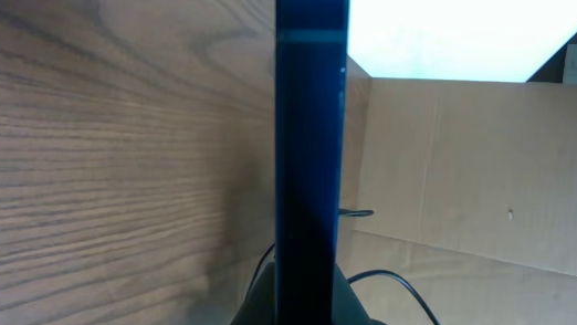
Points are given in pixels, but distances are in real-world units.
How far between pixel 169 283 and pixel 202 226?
2.39 inches

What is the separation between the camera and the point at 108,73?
245mm

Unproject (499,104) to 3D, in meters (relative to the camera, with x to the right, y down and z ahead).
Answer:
(0.491, -0.135, 0.809)

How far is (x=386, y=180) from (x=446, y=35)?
462 mm

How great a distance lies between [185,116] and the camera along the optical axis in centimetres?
31.8

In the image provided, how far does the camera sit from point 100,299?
0.27m

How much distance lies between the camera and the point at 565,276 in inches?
29.81

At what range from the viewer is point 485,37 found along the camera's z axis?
0.54 metres

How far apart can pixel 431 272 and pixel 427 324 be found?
0.431 feet

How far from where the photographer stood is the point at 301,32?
0.05 meters

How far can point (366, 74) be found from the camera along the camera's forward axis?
0.90 metres

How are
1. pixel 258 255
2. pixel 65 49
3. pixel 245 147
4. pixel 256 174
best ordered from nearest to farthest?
pixel 65 49
pixel 245 147
pixel 256 174
pixel 258 255

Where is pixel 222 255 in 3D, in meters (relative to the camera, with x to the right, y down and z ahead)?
(-0.073, 0.104, 0.405)

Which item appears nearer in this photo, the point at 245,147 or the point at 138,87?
the point at 138,87

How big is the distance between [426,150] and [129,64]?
2.572ft

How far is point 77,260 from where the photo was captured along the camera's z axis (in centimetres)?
24.4

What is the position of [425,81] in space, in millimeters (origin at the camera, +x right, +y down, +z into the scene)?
(345, -206, 888)

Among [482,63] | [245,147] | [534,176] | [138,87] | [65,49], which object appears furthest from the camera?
[534,176]

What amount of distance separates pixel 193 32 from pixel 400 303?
0.86m

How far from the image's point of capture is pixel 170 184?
0.31 metres

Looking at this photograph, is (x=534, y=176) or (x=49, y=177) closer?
(x=49, y=177)

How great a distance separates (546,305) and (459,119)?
45.9 cm

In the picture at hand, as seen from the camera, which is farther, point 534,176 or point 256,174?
point 534,176
